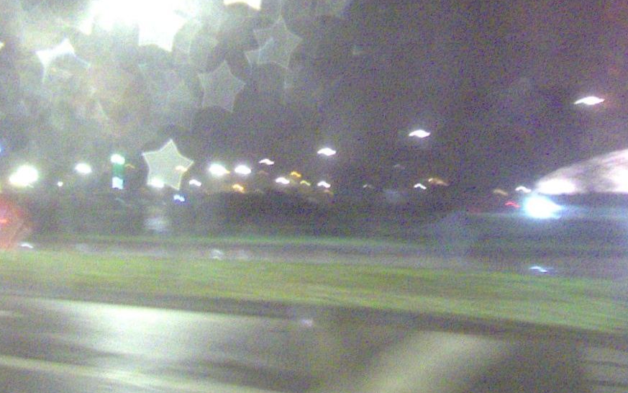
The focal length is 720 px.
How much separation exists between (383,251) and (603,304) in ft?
45.9

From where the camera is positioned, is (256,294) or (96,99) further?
(96,99)

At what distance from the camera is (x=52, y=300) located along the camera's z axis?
965cm

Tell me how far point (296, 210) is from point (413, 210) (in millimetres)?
12890

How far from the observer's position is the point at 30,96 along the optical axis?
31.9m

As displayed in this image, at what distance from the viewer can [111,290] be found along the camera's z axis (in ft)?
31.0

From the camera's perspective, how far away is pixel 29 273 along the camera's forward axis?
11.6 metres

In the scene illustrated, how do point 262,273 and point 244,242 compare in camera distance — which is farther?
point 244,242

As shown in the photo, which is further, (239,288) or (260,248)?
(260,248)

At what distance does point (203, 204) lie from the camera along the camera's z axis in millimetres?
69132

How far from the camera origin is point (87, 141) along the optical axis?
30.3 m

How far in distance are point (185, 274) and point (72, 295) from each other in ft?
8.34

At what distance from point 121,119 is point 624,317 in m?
24.6

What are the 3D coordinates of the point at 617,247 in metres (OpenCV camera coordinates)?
(9.00, 1.48, 23.15)

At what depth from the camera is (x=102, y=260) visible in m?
14.7

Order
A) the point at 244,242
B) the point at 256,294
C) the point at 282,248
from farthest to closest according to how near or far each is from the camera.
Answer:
the point at 244,242 → the point at 282,248 → the point at 256,294

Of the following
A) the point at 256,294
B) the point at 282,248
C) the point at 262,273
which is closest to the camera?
the point at 256,294

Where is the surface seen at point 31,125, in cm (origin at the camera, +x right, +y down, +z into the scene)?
(-1302, -318, 3158)

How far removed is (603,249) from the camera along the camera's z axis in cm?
2239

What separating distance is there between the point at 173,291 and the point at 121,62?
75.8 feet

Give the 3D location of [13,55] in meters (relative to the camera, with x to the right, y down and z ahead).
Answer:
(-11.86, -5.44, 26.98)

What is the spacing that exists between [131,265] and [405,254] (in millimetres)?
10914

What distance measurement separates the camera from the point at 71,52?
92.4ft
